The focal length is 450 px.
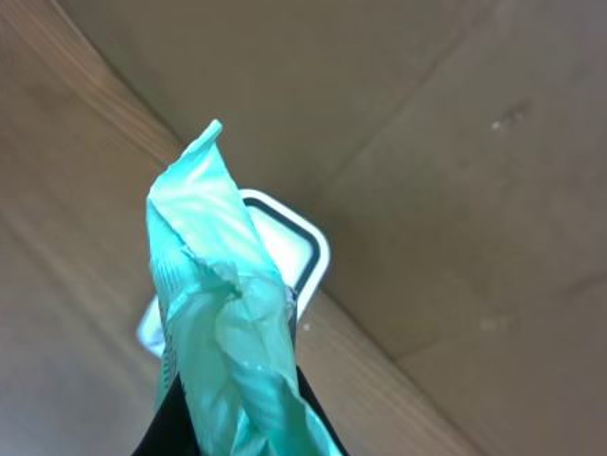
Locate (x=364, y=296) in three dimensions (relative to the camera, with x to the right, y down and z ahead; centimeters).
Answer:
(5.0, 5.8, 38.4)

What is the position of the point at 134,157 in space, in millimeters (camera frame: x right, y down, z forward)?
(-155, -64, 395)

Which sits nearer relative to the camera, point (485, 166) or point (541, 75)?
point (541, 75)

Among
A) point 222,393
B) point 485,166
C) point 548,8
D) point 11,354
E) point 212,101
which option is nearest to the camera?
point 222,393

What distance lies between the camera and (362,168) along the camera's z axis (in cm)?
31.2

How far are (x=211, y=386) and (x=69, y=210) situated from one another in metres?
0.33

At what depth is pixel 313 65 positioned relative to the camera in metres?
0.29

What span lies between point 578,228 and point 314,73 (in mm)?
175

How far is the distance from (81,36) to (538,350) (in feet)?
1.59

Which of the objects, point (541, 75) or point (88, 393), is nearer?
point (541, 75)

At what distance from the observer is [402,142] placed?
0.923 ft

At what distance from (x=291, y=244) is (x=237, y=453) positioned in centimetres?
25.2

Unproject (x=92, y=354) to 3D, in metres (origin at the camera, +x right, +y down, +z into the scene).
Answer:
(-0.152, 0.091, 0.307)

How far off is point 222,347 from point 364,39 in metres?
0.23

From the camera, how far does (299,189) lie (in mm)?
364

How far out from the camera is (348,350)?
1.294 feet

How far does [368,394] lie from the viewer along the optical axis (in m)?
0.38

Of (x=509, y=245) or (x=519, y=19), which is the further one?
(x=509, y=245)

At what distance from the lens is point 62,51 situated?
0.42 m

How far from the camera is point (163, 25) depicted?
362 mm

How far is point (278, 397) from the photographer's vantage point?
0.225 feet

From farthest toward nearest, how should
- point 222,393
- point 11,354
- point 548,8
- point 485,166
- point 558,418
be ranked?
1. point 558,418
2. point 11,354
3. point 485,166
4. point 548,8
5. point 222,393

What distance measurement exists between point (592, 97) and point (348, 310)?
255mm
